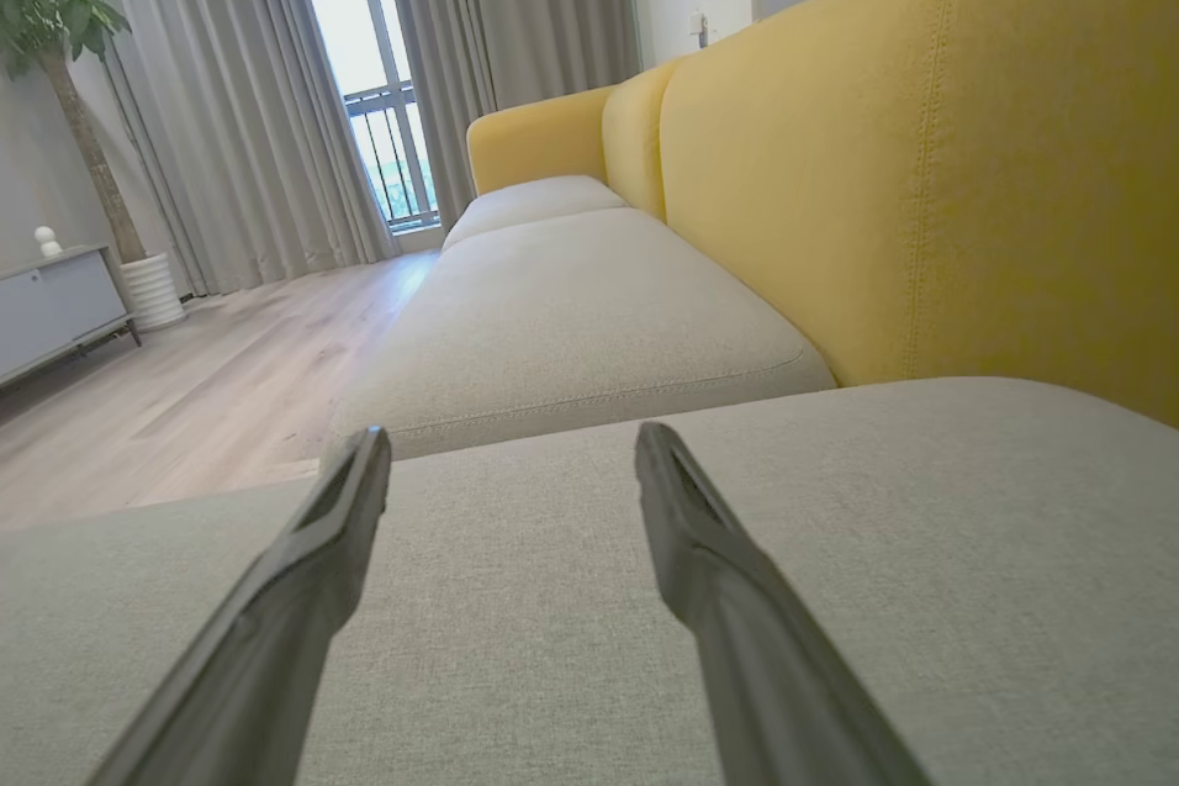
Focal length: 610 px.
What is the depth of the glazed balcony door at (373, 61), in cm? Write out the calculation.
True span ≈ 46.0 cm
Opposite edges: (330, 71), (406, 55)
Span in pixels = sqrt((406 - 330)^2 + (71 - 55)^2) = 78 px
Depth = focal length * true span / span in pixels = 610 * 46.0 / 78 = 359.7 cm
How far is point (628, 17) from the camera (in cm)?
319.7
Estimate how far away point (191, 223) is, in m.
3.744
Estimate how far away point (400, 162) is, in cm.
371.4
